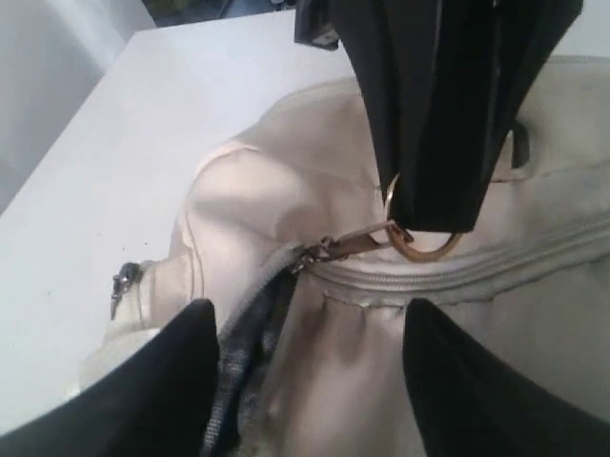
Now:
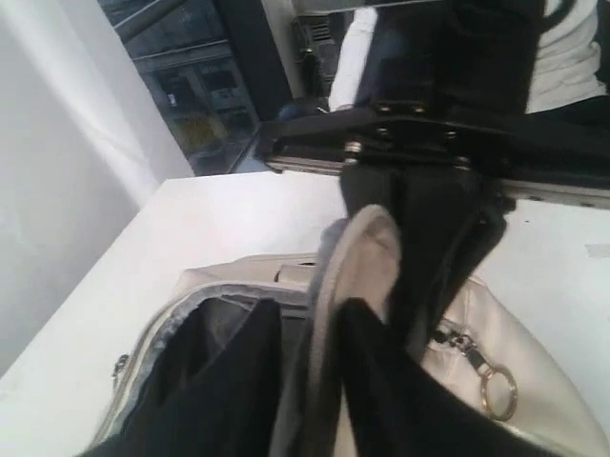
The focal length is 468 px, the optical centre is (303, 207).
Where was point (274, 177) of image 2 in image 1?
[276, 19]
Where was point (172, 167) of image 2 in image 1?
[137, 17]
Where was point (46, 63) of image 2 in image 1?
out of view
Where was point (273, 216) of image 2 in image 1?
[283, 68]
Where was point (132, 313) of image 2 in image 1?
[115, 200]
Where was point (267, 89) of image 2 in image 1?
out of view
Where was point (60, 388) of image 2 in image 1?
[33, 298]
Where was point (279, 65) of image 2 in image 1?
out of view
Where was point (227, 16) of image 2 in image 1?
out of view
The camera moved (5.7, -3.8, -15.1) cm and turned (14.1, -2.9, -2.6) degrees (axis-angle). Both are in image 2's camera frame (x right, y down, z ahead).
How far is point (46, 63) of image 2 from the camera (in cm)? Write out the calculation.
Match in image 1: out of view, so can't triangulate
Estimated depth ≈ 76.4 cm
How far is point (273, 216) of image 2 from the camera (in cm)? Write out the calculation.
Match in image 1: (283, 68)
Lens distortion: small
Corrected for the turn = (283, 68) rotated by (-14.1, 2.9, 2.6) degrees = (311, 187)
Shift in x = 311 - 273 = 38 px
Pixels from centre = 311 - 303 = 8 px
Depth = (focal length × move right - pixels from centre × move ahead) / shift = (468 × 5.7 - 8 × (-15.1)) / 38 = (2667.6 - (-120.8)) / 38 = 2788.4 / 38 = 73.4 cm
